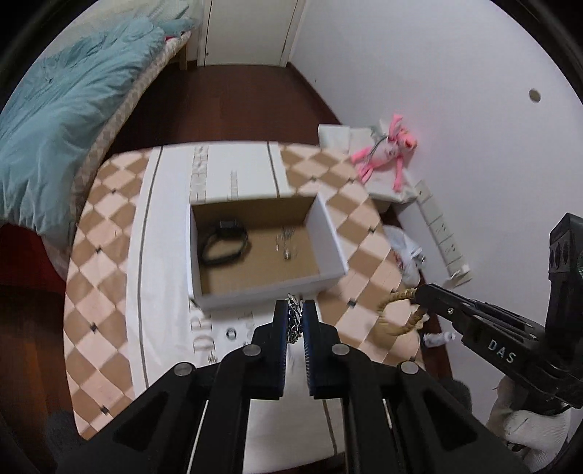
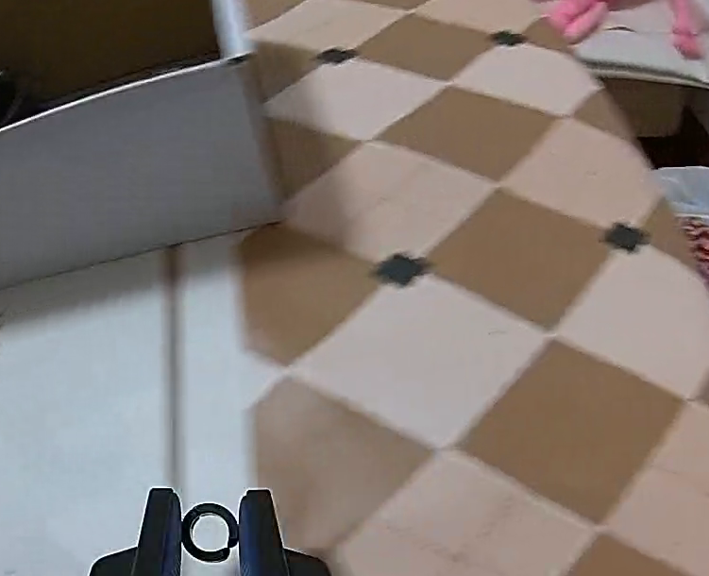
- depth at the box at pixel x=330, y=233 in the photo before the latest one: 0.28 m
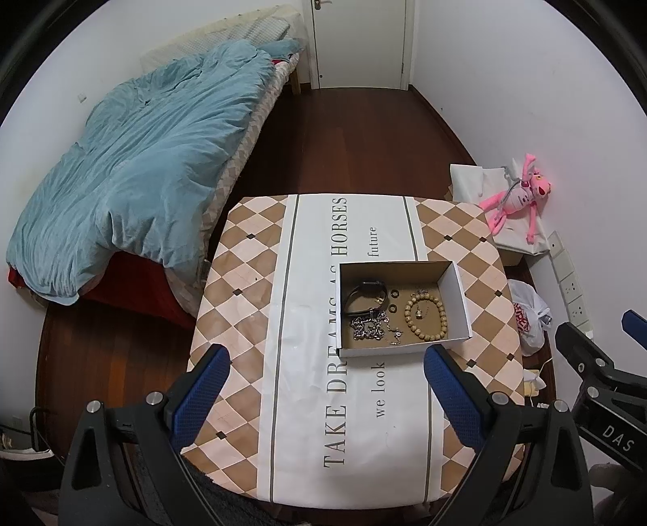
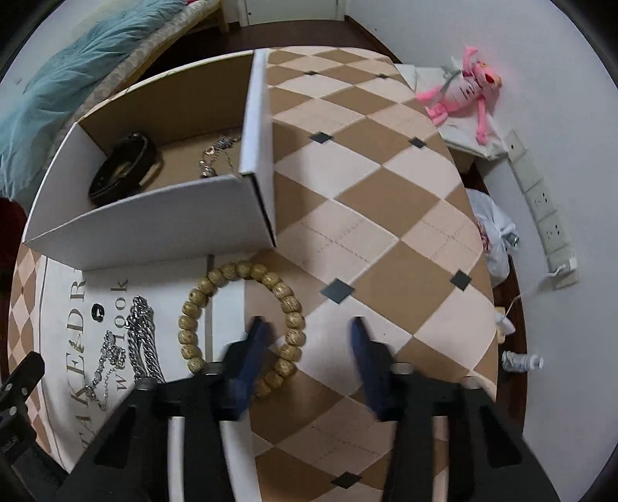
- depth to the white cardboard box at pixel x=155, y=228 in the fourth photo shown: 0.10 m
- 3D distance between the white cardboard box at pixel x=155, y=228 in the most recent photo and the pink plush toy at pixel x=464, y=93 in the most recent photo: 0.80 m
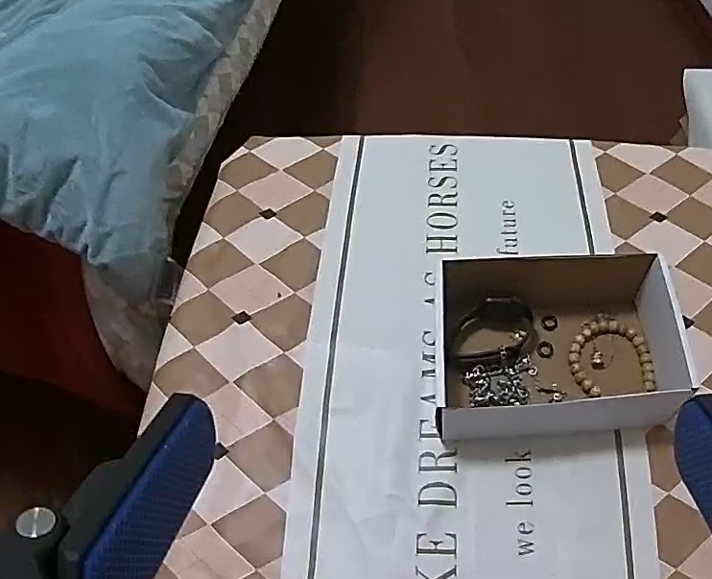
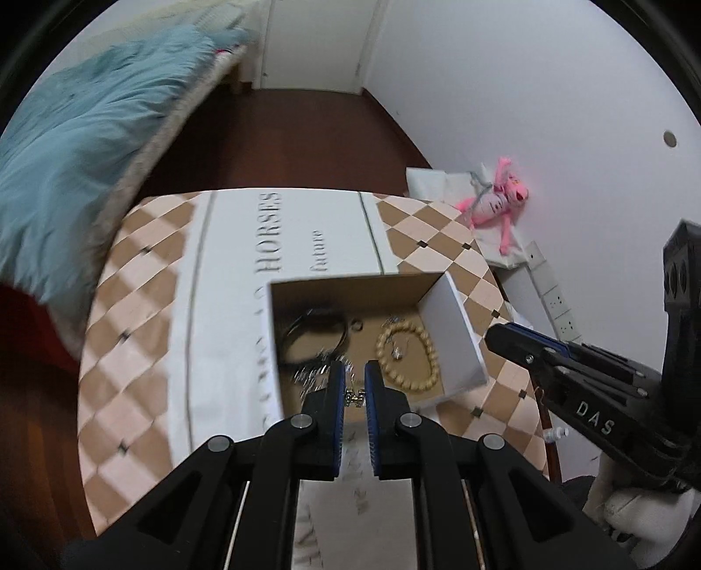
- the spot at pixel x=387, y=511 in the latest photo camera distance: 0.19 m
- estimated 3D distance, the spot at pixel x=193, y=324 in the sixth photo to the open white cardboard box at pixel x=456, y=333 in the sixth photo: 0.27 m
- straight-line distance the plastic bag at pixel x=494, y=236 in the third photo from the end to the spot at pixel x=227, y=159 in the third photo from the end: 0.56 m
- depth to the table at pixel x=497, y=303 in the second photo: 0.18 m
